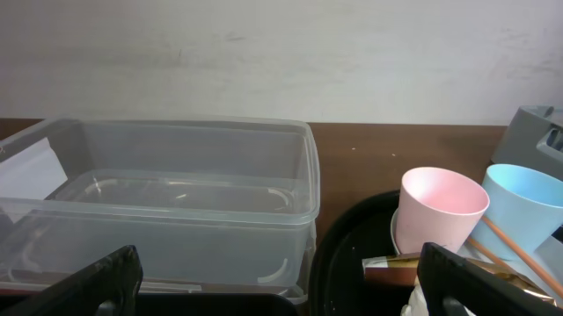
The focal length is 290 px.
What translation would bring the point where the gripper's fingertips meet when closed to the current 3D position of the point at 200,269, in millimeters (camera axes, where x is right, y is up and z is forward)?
(-73, -66, 161)

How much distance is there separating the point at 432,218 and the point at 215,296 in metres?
0.200

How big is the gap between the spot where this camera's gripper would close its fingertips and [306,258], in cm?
22.2

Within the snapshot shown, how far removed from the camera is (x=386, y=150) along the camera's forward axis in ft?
1.766

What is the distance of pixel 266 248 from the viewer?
236mm

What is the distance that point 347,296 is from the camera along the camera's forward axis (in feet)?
0.880

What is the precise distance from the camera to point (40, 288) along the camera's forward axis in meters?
0.261

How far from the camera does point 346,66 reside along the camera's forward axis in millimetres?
580

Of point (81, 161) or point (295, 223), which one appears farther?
point (81, 161)

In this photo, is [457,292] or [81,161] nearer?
[457,292]

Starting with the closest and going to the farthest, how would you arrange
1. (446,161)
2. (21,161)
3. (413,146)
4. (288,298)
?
(288,298)
(21,161)
(446,161)
(413,146)

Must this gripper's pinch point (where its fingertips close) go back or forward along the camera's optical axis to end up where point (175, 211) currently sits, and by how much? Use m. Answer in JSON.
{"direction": "forward", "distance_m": 0.118}

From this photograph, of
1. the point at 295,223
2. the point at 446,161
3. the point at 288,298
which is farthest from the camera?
the point at 446,161

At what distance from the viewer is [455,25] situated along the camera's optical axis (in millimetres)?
553

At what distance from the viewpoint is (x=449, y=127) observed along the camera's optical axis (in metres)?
0.647

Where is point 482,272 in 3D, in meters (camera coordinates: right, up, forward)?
(0.050, -0.029, 0.071)

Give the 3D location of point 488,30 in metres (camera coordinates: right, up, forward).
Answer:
(0.412, 0.256, 0.562)

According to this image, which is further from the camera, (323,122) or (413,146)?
(323,122)

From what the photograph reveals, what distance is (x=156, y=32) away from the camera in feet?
1.727

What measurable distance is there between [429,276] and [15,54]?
741 millimetres

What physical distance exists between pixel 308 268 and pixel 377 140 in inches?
14.01

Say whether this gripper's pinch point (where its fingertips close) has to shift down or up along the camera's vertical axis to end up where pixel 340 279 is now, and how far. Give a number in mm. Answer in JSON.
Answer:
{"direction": "down", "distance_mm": 87}

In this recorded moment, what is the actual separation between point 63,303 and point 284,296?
230 mm

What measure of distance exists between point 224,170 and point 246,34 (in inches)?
11.09

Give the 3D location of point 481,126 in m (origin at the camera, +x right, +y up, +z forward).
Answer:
(0.466, 0.075, 0.660)

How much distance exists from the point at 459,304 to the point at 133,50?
620 millimetres

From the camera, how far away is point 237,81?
582 mm
